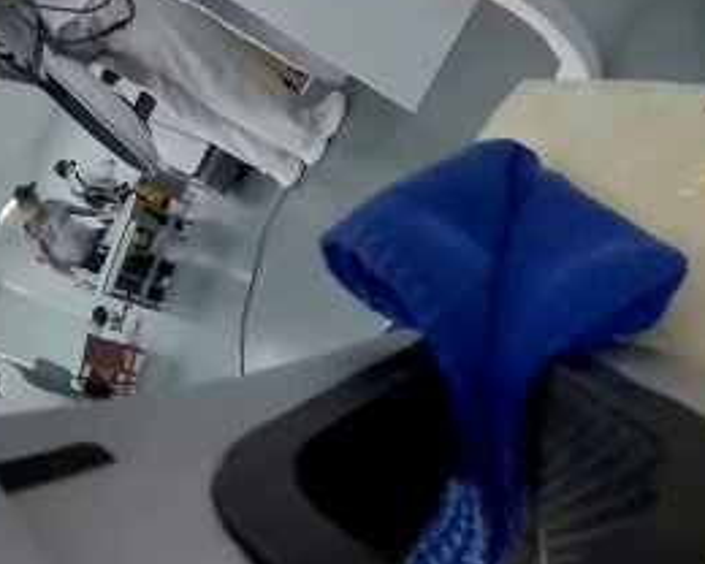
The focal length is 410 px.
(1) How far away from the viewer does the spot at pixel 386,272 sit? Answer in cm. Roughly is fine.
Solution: 10
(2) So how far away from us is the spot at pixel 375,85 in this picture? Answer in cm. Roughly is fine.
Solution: 93
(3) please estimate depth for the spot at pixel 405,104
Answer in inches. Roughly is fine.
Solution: 39
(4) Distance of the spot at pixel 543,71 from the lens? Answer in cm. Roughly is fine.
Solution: 64
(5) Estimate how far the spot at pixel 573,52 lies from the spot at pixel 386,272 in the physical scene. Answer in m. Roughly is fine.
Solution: 0.54
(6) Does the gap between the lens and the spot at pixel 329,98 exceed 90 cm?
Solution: yes
